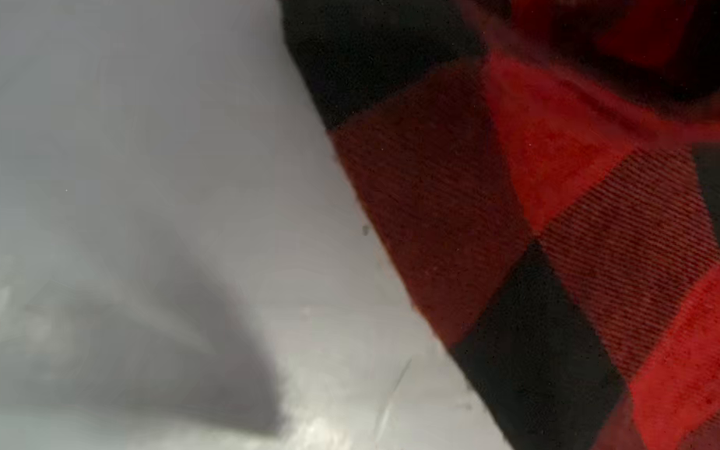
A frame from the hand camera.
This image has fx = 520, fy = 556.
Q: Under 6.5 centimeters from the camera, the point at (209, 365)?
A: no
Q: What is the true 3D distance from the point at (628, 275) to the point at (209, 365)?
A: roughly 8.2 centimeters
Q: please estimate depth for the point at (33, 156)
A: roughly 7.7 centimeters
